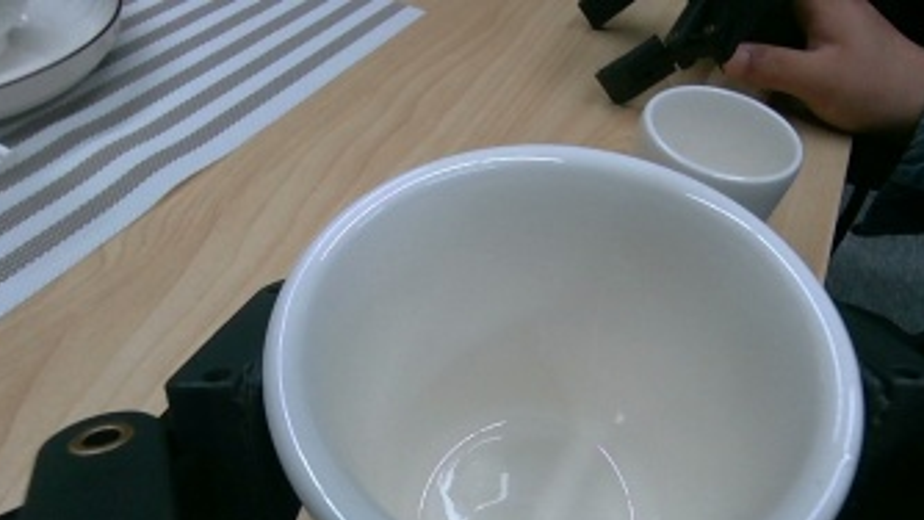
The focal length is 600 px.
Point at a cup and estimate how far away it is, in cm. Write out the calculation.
Pixel: (715, 134)
Endpoints: (650, 102), (793, 177)
Apparent span = sqrt((793 - 650)^2 + (177 - 102)^2) = 161 px
True span ≈ 6.1 cm
Distance = focal length * true span / apparent span = 600 * 6.1 / 161 = 22.7 cm
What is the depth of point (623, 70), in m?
0.34
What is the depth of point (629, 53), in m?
0.33
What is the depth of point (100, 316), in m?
0.23
